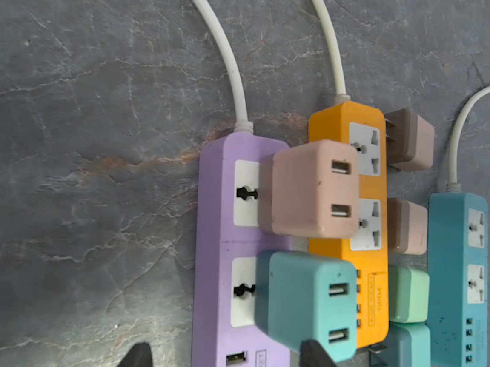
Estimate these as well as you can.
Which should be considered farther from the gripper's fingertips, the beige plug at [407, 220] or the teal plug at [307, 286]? beige plug
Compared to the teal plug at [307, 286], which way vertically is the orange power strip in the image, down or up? up
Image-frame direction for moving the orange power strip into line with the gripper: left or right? left
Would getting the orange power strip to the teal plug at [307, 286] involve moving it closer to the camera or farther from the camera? closer
